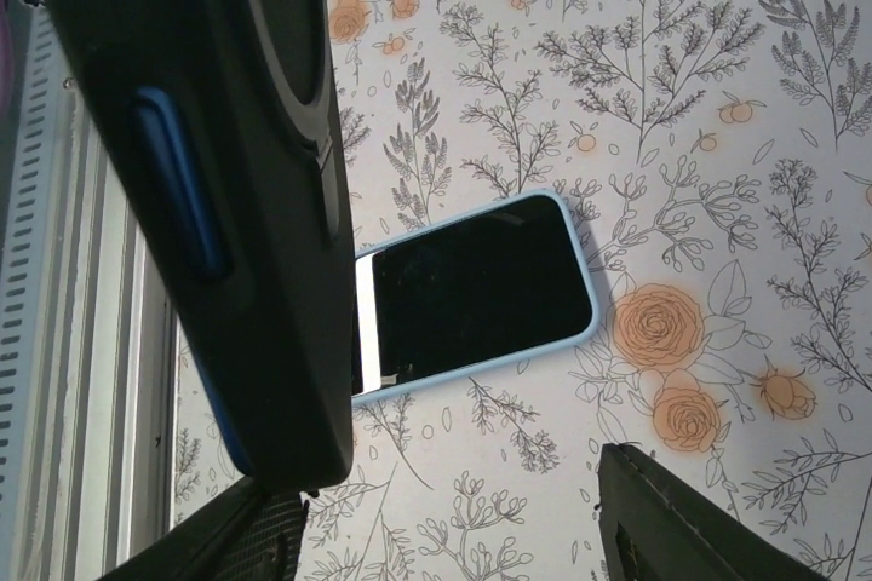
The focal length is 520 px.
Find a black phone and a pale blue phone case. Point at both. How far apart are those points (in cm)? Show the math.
Black phone: pixel (475, 291), depth: about 24.7 cm
Pale blue phone case: pixel (393, 392), depth: about 25.1 cm
Difference across the image: about 6.3 cm
Depth difference = 25.1 - 24.7 = 0.4 cm
Straight-line distance = sqrt(difference across the image^2 + depth difference^2) = sqrt(6.3^2 + 0.4^2) = 6.3 cm
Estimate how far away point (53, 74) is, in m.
0.388
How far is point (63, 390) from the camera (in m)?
0.323
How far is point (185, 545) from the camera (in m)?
0.062
